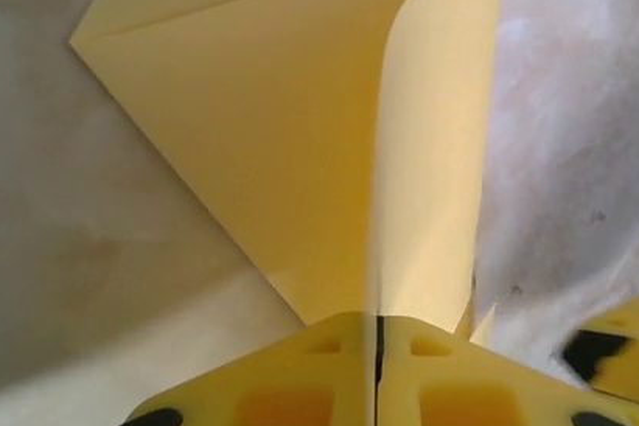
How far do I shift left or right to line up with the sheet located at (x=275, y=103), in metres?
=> 0.016 meters to the left
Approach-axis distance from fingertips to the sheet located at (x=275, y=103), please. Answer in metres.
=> 0.017 meters
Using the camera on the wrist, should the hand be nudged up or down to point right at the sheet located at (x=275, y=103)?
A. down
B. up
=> B
